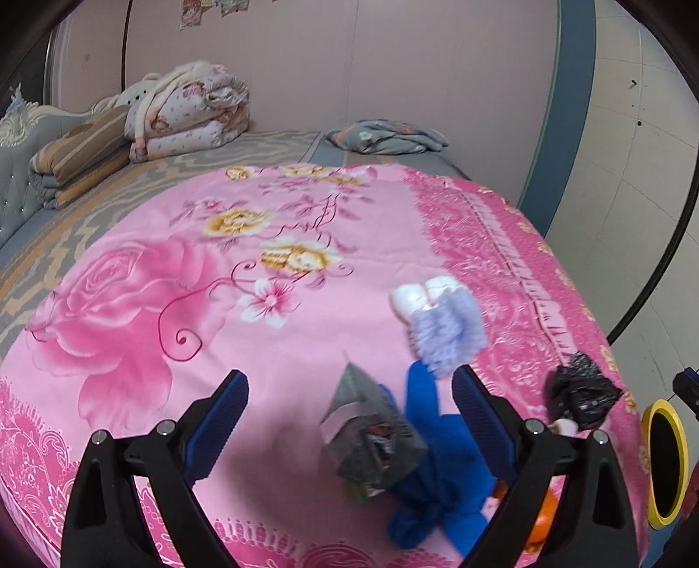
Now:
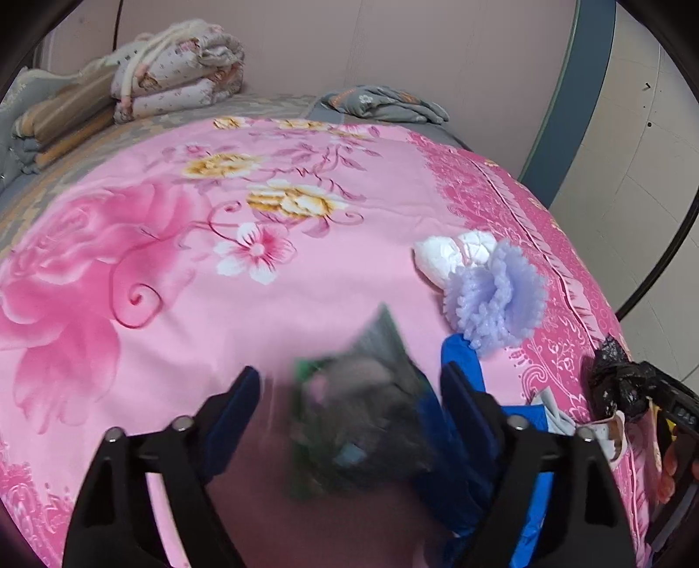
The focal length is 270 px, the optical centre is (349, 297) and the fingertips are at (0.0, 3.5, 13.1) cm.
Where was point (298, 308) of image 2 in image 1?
[301, 345]
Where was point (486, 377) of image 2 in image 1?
[440, 393]
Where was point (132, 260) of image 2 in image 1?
[173, 309]
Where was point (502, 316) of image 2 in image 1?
[454, 345]
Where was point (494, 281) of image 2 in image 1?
[439, 322]
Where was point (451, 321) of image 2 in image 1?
[416, 350]
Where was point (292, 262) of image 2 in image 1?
[297, 310]
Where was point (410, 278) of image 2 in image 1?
[387, 317]
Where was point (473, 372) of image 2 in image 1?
[430, 390]
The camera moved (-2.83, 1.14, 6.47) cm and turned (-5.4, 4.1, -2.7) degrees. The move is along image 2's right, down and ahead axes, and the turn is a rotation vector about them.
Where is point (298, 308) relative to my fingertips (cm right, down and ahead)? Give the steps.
Match in image 1: (301, 345)
Lens distortion: small
Corrected for the turn = (301, 345) rotated by (5.4, -4.1, 2.7) degrees = (280, 317)
Shift in x = 280 - 298 = -18 px
Pixels from centre = 280 - 349 = -69 px
Depth = (focal length * move right - pixels from centre * move ahead) / shift = (270 * (-2.83) - (-69) * 6.47) / (-18) = (-764.1 - (-446.43)) / (-18) = -317.67 / (-18) = 17.6 cm
Right of the camera = (x - centre x) * depth / focal length = (298 - 349) * 17.6 / 270 = -3.3 cm
Down from the camera = (y - centre y) * depth / focal length = (308 - 297) * 17.6 / 270 = 0.7 cm
Offset = (right, down, depth) - fingertips = (-3.3, 0.7, 17.6) - (0.0, 3.5, 13.1) = (-3.3, -2.8, 4.5) cm
Between the fingers? no
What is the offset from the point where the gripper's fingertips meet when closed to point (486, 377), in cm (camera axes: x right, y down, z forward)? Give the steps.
Match in image 1: (440, 393)
Lens distortion: too large to triangulate
Estimated depth: about 15.4 cm
Right of the camera: about 8.9 cm
Down from the camera: about 5.2 cm
Offset = (right, down, depth) - fingertips = (8.9, 5.2, 15.4) - (0.0, 3.5, 13.1) = (8.9, 1.7, 2.3) cm
Between the fingers? no
